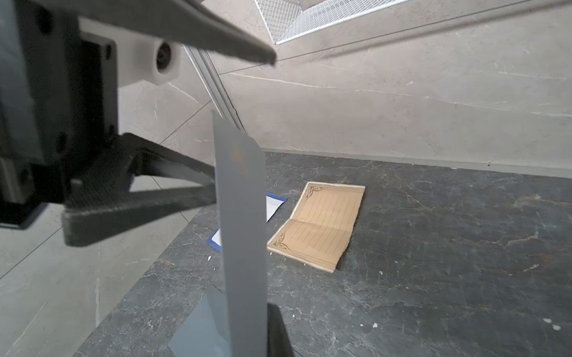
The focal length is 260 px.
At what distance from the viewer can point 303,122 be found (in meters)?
0.64

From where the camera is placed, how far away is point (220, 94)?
28.33 inches

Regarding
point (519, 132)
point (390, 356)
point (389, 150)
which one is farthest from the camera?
point (389, 150)

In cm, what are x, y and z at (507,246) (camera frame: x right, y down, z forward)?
(28.8, 8.2, 35.8)

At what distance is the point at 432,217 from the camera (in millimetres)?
421

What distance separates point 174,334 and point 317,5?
0.57m

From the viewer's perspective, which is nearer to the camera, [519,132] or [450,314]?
[450,314]

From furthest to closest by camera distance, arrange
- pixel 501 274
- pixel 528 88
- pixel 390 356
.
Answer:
pixel 528 88 → pixel 501 274 → pixel 390 356

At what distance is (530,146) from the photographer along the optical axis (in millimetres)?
413

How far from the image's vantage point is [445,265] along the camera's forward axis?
14.38 inches

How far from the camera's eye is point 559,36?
1.051 feet

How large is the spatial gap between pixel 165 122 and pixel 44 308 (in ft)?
1.44

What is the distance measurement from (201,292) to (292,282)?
175mm

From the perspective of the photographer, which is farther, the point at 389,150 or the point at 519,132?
the point at 389,150

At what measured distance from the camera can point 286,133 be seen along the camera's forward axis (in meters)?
0.70

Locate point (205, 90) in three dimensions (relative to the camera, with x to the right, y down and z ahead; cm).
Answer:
(-23.0, -23.3, 69.9)

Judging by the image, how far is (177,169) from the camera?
0.14 metres

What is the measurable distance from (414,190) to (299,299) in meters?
0.27

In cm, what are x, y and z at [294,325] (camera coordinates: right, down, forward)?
(1.1, 19.5, 37.0)

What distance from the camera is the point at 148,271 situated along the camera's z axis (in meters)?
0.55

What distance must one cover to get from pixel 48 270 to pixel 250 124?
1.850ft

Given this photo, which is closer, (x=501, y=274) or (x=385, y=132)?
(x=501, y=274)

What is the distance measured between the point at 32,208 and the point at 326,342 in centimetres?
34.7
